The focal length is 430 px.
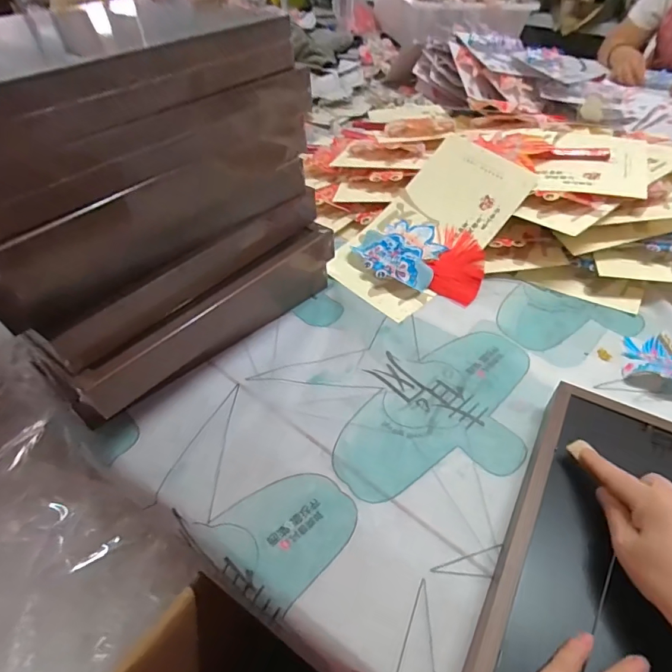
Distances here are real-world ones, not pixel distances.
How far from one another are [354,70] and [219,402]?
3.852 feet

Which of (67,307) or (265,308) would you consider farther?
(265,308)

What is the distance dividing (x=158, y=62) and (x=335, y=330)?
327 millimetres

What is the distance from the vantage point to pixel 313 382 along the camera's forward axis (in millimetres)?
509

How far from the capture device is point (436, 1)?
134.5 cm

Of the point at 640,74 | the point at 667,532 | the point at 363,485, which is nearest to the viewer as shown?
the point at 667,532

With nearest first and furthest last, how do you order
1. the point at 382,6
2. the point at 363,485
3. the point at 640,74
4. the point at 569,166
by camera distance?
1. the point at 363,485
2. the point at 569,166
3. the point at 640,74
4. the point at 382,6

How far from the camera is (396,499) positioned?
40.0cm

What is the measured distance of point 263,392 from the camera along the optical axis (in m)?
0.505

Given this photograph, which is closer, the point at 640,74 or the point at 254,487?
the point at 254,487

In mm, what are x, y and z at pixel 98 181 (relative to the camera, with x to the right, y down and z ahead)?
(-209, -135, 403)

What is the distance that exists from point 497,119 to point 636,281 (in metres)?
0.439

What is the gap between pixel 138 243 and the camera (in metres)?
0.499

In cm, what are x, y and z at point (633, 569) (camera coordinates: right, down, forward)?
(20.6, 16.2, 27.2)

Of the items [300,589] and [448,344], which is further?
[448,344]

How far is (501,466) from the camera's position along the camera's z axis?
420 mm

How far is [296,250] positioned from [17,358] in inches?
14.94

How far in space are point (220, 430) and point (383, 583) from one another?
22.9cm

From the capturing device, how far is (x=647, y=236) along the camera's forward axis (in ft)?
1.963

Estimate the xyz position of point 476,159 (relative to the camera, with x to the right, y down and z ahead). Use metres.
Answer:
(0.225, -0.279, 0.681)

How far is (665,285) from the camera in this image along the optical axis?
1.965 ft

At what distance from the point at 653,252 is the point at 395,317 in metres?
0.395

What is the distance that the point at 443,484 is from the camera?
0.409 m
